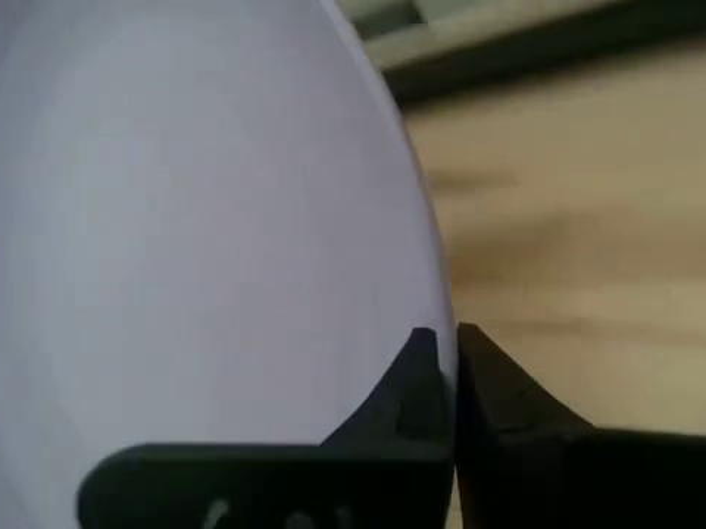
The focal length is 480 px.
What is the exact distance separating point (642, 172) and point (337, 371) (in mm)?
159

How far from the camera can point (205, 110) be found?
0.13m

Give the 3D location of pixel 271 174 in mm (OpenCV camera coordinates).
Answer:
(-21, -24, 126)

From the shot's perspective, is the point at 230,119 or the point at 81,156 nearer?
the point at 230,119

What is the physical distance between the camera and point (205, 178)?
0.14 meters

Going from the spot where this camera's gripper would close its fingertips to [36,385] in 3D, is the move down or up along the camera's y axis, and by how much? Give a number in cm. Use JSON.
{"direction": "down", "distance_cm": 2.7}

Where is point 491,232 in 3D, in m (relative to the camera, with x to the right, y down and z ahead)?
(0.066, -0.015, 0.223)

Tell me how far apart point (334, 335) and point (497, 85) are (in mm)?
182

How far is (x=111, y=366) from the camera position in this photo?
171mm

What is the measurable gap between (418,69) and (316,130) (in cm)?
16.6

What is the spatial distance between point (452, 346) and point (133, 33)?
0.415ft

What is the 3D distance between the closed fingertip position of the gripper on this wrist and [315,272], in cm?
3.6

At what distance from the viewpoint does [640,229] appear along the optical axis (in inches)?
7.37

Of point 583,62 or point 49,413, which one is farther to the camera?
point 583,62

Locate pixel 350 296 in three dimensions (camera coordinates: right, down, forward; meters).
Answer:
(0.000, 0.008, 0.116)

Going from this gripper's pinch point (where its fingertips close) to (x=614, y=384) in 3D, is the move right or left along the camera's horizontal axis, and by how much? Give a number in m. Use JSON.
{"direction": "right", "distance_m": 0.084}

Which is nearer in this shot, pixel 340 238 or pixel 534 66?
pixel 340 238

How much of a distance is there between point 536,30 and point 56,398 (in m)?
0.26

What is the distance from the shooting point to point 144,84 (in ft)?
0.47

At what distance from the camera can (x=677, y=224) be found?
18.0 cm

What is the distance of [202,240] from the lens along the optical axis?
0.14 m

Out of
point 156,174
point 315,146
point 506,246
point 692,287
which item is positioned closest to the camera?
point 315,146

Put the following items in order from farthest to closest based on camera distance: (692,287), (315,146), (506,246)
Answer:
(506,246), (692,287), (315,146)

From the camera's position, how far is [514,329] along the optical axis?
8.07 inches

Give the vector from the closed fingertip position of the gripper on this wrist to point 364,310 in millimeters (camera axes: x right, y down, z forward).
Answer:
(-15, -8, 6)

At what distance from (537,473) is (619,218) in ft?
0.58

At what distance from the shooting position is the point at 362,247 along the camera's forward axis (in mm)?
112
